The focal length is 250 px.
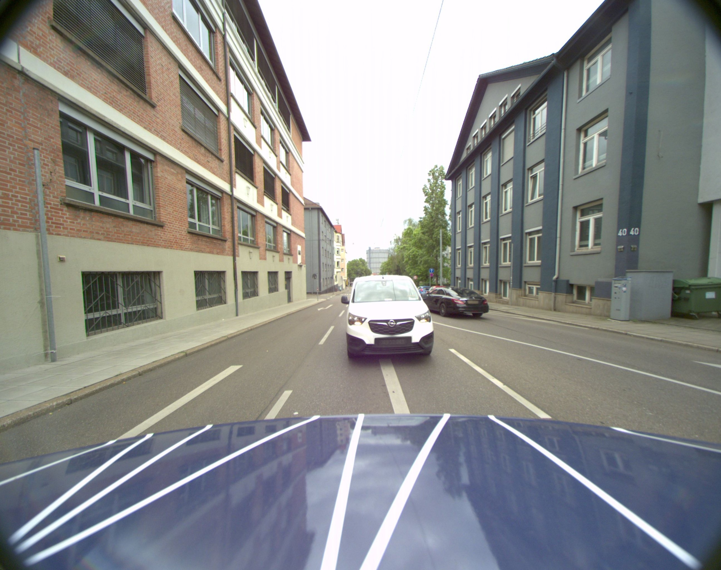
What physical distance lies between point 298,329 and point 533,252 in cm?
1569

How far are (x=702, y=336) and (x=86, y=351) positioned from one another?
1654 centimetres

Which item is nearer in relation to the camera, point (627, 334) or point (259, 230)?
point (627, 334)

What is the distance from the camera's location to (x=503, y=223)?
18735mm

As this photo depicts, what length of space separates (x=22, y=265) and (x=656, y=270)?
18807mm

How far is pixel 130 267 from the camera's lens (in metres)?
7.08

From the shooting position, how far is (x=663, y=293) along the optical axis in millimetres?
9355

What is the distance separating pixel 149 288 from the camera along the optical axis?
813cm

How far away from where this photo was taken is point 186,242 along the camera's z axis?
9413 millimetres

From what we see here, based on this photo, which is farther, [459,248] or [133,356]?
[459,248]

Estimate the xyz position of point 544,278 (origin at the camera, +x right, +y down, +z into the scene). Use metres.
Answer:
(10.39, -0.53, 14.38)

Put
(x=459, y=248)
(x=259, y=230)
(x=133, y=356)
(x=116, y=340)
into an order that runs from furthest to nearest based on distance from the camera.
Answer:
(x=459, y=248), (x=259, y=230), (x=116, y=340), (x=133, y=356)

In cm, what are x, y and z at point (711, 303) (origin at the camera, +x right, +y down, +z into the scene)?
(1214, 56, 878)

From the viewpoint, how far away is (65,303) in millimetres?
5511

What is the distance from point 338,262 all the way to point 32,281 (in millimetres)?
60996

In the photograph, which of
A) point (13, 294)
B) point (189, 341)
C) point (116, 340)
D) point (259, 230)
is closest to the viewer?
point (13, 294)

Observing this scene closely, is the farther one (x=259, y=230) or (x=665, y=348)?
(x=259, y=230)

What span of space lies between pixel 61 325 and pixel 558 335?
43.4 feet

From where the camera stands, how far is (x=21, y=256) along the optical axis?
4803 mm

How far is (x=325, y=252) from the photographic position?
43986 millimetres

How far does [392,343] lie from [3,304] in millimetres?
7086

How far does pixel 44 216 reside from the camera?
520cm

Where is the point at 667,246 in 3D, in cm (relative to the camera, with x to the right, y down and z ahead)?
(1198, -160, 992)
